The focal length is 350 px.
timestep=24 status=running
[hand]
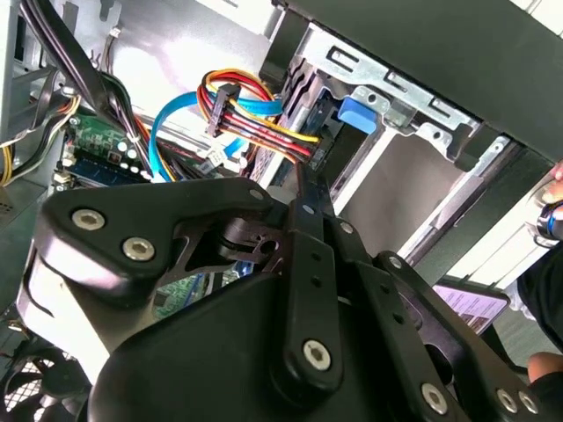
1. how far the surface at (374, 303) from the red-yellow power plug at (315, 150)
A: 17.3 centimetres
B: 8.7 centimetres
B
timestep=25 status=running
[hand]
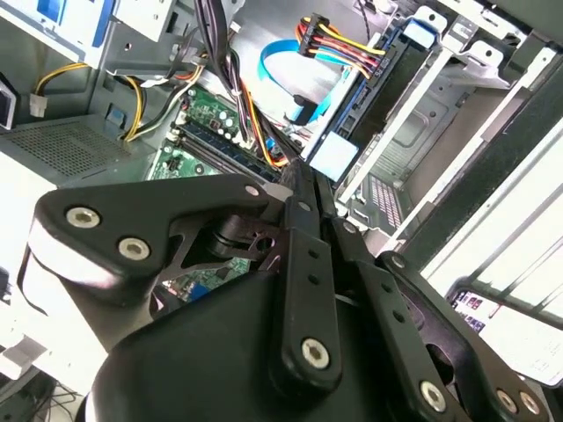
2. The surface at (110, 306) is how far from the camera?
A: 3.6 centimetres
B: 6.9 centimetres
B
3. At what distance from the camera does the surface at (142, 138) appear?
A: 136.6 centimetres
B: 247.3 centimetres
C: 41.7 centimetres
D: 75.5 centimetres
C
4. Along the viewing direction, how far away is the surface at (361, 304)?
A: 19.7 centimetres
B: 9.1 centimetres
B
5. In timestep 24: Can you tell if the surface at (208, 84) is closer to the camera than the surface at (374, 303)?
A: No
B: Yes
A
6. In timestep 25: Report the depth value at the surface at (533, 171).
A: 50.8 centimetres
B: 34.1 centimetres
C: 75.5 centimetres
B
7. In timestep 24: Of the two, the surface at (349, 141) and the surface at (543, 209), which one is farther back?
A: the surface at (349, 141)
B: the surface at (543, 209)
B
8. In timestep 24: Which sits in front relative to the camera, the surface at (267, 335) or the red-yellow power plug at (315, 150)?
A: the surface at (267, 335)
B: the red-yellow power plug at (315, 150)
A
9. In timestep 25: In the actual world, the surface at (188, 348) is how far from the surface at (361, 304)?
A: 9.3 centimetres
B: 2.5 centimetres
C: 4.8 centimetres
C
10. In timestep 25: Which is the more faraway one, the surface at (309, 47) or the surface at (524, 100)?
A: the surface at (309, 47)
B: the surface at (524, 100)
A
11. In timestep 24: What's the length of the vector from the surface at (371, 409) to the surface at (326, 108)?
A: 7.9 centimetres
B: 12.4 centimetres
B
